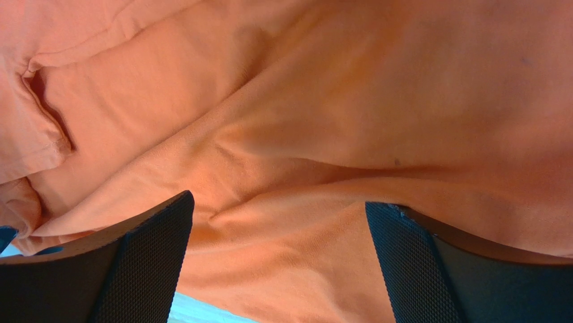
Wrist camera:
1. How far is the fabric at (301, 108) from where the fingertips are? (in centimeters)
4.4 cm.
